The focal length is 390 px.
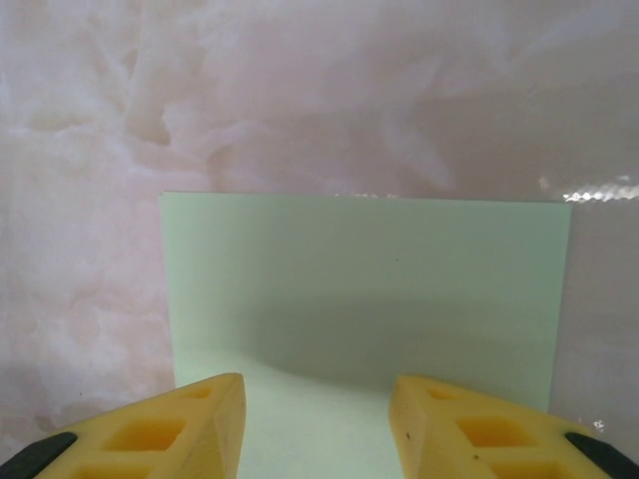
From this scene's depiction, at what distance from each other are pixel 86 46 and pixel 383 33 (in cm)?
7.7

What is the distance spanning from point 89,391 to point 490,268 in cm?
12.7

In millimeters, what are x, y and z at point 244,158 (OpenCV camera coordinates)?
(-18, -20, 93)

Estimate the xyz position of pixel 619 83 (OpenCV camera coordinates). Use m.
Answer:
(0.052, -0.028, 0.068)

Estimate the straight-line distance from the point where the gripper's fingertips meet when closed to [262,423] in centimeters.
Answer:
2.5

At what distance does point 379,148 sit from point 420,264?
0.086 ft

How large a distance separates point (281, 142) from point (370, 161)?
0.83 inches

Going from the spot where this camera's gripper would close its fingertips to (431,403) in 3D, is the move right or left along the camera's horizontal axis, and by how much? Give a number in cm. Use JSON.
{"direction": "right", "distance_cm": 2.0}

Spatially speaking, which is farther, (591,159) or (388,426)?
(388,426)

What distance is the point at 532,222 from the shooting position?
76mm

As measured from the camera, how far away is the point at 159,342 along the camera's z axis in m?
0.11

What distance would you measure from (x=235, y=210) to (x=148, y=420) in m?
0.05

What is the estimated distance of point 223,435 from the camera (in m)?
0.08

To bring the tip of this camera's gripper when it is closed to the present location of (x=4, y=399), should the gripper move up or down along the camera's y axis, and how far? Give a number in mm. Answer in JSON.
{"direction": "down", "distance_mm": 22}

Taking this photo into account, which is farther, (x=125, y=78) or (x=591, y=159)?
(x=125, y=78)

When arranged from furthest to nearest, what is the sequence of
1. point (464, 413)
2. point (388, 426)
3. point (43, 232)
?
point (43, 232), point (388, 426), point (464, 413)

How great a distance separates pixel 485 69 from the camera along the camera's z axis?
7.3cm

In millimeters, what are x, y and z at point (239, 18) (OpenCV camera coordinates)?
(-18, -50, 87)

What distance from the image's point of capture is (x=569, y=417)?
81mm

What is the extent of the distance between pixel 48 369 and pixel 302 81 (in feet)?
0.41

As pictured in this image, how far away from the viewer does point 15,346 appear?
0.13 metres

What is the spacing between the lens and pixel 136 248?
108 mm

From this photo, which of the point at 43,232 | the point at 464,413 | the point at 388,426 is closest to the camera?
the point at 464,413

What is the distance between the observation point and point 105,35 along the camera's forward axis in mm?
98

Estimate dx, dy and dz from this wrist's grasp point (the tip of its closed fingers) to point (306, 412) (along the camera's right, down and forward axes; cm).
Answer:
(-0.4, 0.8, 0.8)

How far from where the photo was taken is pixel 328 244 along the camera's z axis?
0.296 feet
